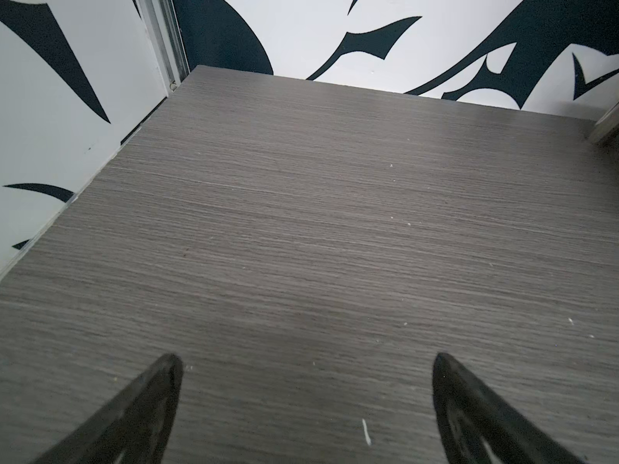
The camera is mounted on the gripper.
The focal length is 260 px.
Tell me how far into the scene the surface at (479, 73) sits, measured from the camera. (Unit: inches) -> The surface at (479, 73) sits about 14.6 inches away.
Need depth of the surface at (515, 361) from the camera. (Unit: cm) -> The camera is 16.7 centimetres from the surface at (515, 361).
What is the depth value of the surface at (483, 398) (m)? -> I'd say 0.072 metres.
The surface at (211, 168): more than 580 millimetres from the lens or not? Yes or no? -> no
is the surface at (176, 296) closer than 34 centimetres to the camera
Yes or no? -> yes
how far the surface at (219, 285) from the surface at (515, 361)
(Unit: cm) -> 19.5 centimetres or so.
